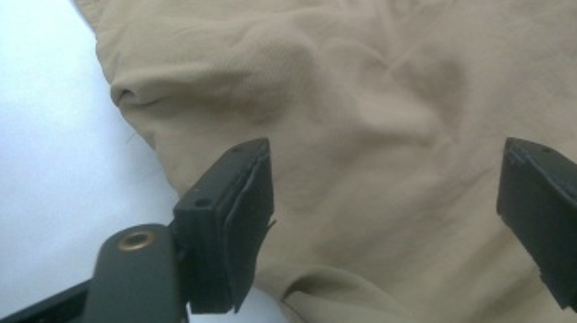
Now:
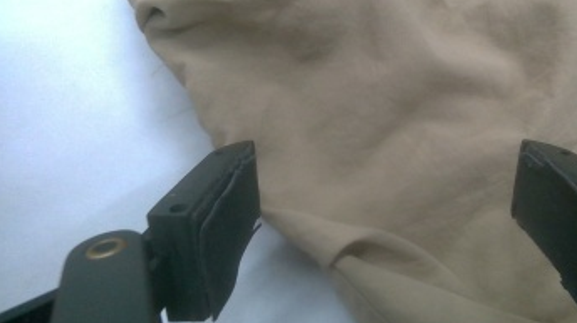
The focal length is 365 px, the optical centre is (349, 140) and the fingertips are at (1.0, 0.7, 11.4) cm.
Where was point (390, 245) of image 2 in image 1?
[334, 277]
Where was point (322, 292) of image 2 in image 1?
out of view
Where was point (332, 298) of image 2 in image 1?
out of view
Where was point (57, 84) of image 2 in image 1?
[44, 150]
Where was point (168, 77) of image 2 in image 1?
[141, 143]
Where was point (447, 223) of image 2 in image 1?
[382, 256]
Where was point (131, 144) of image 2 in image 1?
[112, 202]
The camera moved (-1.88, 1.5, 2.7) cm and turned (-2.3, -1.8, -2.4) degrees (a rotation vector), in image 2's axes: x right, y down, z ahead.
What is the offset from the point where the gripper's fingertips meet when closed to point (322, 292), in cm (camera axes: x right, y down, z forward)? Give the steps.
Same point in image 1: out of view, so can't triangulate
Depth ~ 12.0 cm
Right of the camera = (x - centre x) * depth / focal length = (322 - 349) * 12.0 / 365 = -0.9 cm
Down from the camera = (y - centre y) * depth / focal length = (292 - 140) * 12.0 / 365 = 5.0 cm
From the fingertips = (right, down, depth) - fingertips = (-0.9, 5.0, 12.0) - (1.0, 0.7, 11.4) = (-1.9, 4.3, 0.6) cm
Is that point where the fingertips would close? no
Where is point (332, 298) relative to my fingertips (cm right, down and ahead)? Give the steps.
Same point in image 1: out of view, so can't triangulate
Depth ~ 12.0 cm
Right of the camera = (x - centre x) * depth / focal length = (332 - 349) * 12.0 / 365 = -0.6 cm
Down from the camera = (y - centre y) * depth / focal length = (298 - 140) * 12.0 / 365 = 5.2 cm
From the fingertips = (right, down, depth) - fingertips = (-0.6, 5.2, 12.0) - (1.0, 0.7, 11.4) = (-1.6, 4.5, 0.6) cm
Is that point where the fingertips would close? no
